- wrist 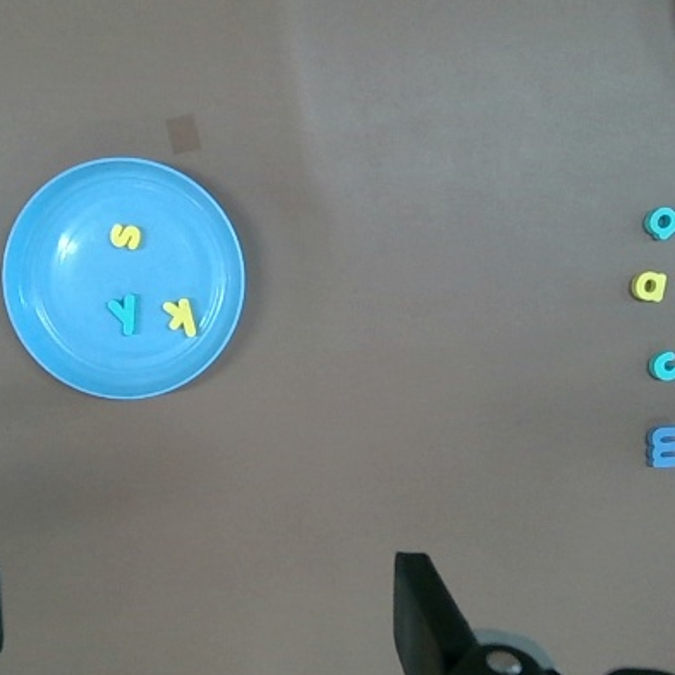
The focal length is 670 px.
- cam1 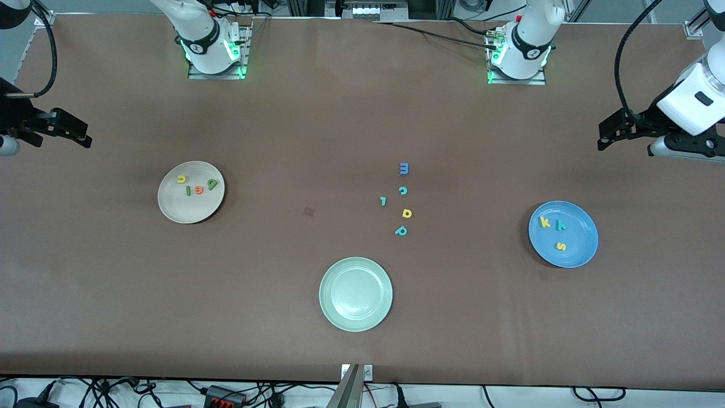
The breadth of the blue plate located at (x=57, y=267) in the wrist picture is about 7.9 inches.
